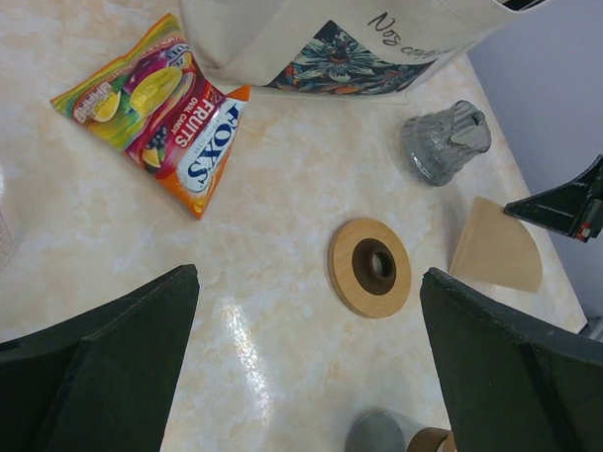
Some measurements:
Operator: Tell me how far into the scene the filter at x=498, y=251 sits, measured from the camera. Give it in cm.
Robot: That's 51.8 centimeters.
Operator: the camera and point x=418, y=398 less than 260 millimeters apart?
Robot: Nope
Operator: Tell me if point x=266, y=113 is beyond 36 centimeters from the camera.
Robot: Yep
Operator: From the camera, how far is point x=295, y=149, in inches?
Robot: Estimated at 18.2 inches.
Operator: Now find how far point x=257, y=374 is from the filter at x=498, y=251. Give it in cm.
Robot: Roughly 36.1 centimeters.
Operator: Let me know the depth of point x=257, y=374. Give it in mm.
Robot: Point x=257, y=374 sits about 361 millimeters away.
